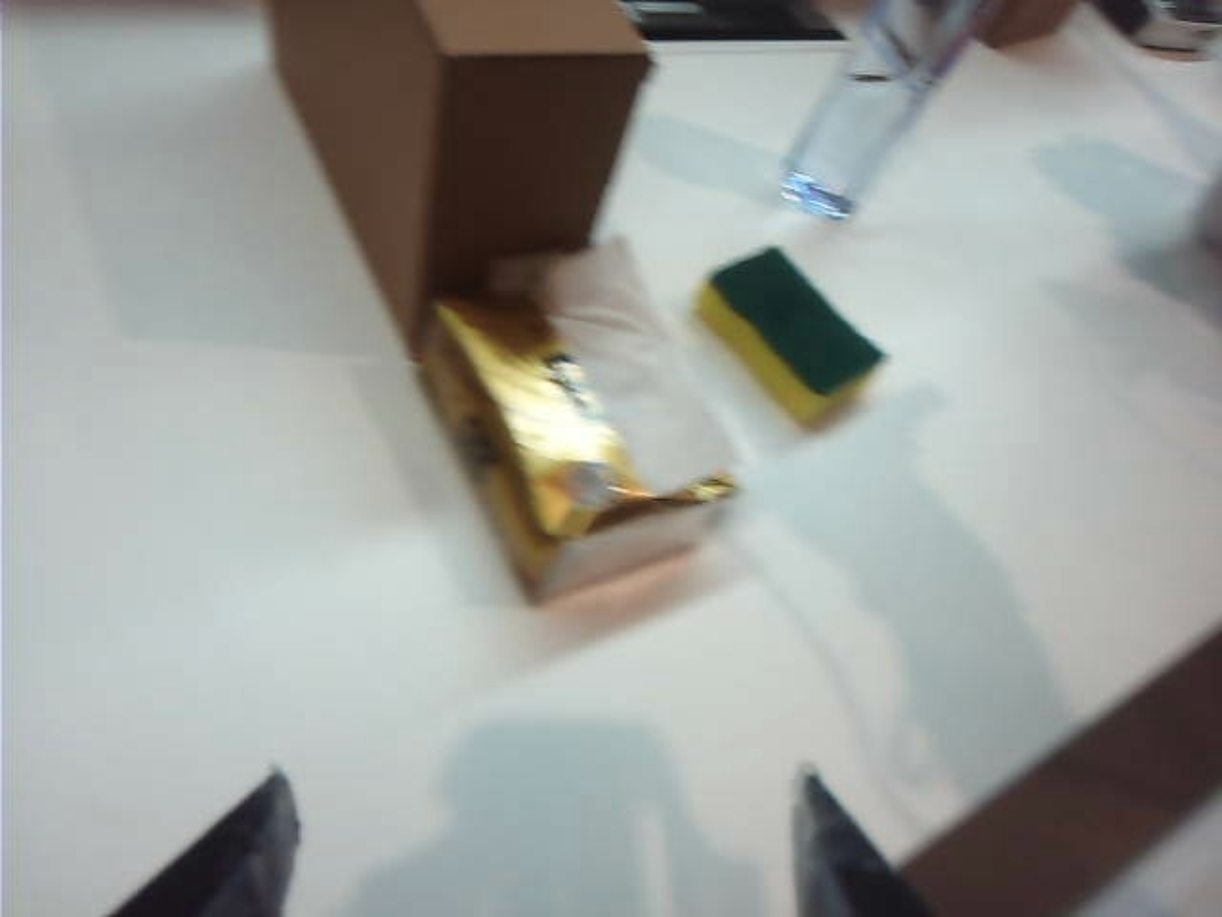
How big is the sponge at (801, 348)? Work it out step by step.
Physical size ≈ 10.9 cm
Edges: (721, 268), (849, 396)
Apparent size = √((849 - 721)² + (396 - 268)²) = 181 px
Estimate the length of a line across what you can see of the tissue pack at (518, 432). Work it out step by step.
Physical size ≈ 14.8 cm
Edges: (425, 347), (655, 557)
Apparent size = √((655 - 425)² + (557 - 347)²) = 311 px
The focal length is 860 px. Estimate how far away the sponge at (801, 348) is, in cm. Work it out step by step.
Distance = focal length × physical size / apparent size = 860 × 10.9 / 181 = 51.8 cm
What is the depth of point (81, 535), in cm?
34.8
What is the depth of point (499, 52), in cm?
31.8
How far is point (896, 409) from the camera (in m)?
0.551
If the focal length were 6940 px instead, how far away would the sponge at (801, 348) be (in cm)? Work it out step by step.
Distance = focal length × physical size / apparent size = 6940 × 10.9 / 181 = 417.9 cm
